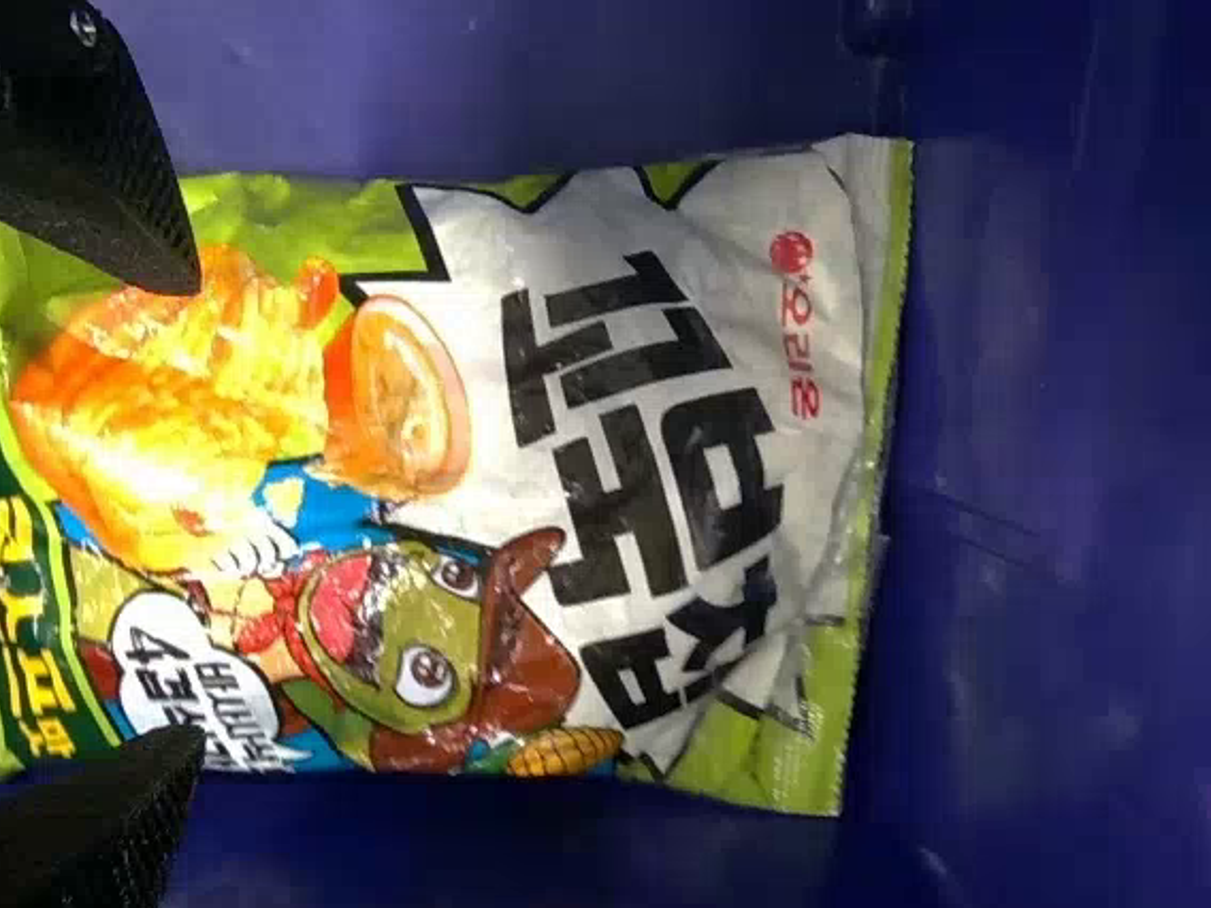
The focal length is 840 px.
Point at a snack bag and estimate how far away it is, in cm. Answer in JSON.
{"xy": [668, 469], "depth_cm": 18.7}
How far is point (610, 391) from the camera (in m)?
0.186
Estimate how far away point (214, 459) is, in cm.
18.3
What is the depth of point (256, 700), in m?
0.190
